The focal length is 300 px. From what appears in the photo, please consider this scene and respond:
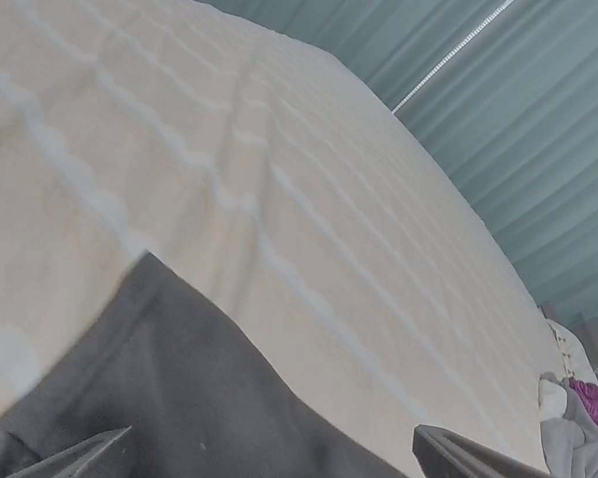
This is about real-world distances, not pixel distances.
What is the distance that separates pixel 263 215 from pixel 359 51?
1491mm

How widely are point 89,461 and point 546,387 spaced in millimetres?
721

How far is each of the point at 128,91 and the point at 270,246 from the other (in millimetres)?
160

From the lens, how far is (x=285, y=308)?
0.174 m

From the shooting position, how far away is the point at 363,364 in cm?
18.9

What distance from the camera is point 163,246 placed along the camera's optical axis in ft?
0.466

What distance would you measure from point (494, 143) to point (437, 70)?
41.7cm

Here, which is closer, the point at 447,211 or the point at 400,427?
the point at 400,427

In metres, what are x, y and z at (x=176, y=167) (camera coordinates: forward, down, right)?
(0.181, -0.047, -0.076)

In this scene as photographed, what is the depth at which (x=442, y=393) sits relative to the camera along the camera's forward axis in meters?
0.233

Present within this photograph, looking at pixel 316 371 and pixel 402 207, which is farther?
pixel 402 207

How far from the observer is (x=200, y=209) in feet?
0.567

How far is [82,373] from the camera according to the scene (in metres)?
0.080

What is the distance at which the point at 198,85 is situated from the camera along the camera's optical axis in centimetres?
26.7

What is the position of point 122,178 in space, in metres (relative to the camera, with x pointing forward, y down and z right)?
(0.150, -0.036, -0.095)

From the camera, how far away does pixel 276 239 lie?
0.206 m

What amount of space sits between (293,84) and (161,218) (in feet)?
1.342

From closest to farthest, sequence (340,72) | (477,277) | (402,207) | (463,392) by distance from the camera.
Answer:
(463,392) < (402,207) < (477,277) < (340,72)

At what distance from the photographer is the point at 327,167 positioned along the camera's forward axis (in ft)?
1.102

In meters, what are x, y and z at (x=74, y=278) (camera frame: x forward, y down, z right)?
(0.104, 0.013, -0.092)

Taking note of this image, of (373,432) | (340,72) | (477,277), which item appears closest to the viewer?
(373,432)

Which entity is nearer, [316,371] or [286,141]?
[316,371]
